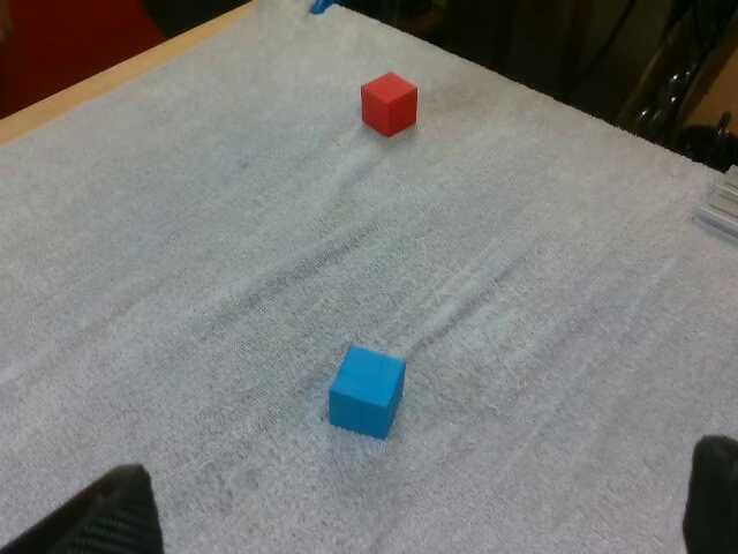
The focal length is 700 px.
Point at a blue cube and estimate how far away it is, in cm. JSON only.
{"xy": [367, 391], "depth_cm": 41.3}
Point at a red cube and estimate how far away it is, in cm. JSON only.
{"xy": [389, 103], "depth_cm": 60.6}
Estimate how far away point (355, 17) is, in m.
0.75
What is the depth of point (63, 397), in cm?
44.8
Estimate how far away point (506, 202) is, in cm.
57.3
